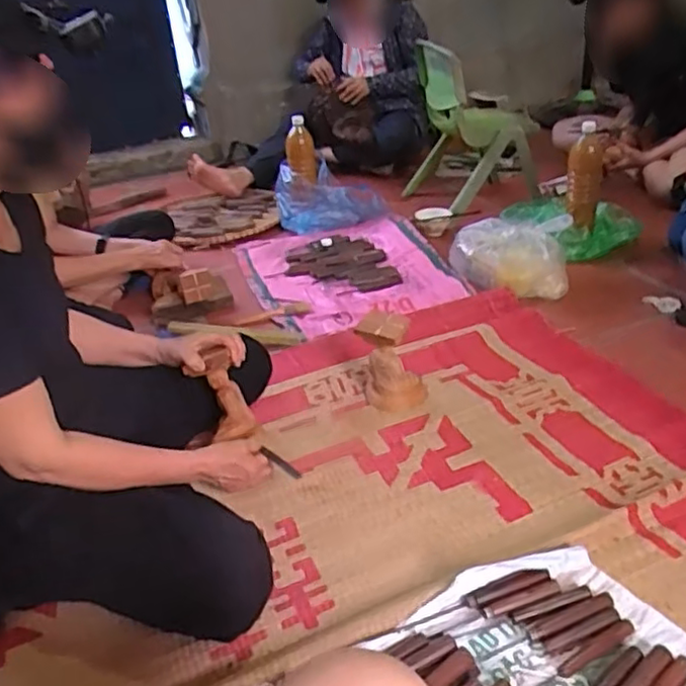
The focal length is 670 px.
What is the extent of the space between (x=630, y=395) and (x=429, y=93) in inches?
50.83

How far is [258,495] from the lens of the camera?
3.489 feet

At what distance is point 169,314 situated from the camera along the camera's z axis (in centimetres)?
157.6

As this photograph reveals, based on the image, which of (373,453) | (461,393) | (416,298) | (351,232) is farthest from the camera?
(351,232)

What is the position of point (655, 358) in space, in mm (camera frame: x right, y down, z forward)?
(613, 31, 1321)

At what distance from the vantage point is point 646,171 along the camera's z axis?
2154 millimetres

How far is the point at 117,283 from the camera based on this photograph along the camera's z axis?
1671 millimetres

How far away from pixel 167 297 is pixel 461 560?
0.982 metres

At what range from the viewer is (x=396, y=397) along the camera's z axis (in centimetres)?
123.6

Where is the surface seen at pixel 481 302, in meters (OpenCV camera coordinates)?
(0.316, -0.094, 1.542)

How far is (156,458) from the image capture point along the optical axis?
3.090 ft

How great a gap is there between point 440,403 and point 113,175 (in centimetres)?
190.1

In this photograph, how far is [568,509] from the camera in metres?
0.984

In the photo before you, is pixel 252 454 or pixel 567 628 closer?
pixel 567 628

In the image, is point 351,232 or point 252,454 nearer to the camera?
point 252,454

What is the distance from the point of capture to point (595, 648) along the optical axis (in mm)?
782

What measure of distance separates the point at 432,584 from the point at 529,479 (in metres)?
0.273

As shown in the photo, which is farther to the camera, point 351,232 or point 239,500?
point 351,232

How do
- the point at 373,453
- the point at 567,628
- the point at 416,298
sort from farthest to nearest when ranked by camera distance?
the point at 416,298
the point at 373,453
the point at 567,628

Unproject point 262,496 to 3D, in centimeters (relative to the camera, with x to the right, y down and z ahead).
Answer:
(-12.7, 24.2, 106.3)

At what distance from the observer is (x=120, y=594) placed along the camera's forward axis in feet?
2.819

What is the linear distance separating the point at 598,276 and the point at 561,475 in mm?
758

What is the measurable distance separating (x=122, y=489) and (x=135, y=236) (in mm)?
947
